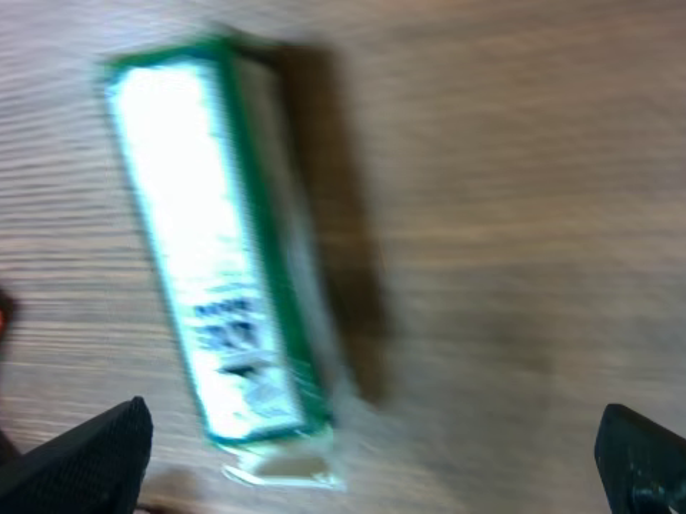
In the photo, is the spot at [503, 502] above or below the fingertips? Below.
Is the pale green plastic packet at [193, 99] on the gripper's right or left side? left
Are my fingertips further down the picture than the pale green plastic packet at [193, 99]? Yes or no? Yes.
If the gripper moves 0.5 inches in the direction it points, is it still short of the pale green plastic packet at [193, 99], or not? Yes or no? Yes.
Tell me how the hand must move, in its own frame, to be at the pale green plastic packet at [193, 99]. 1.5 inches to the left / 2.4 inches up / 1.2 inches forward.
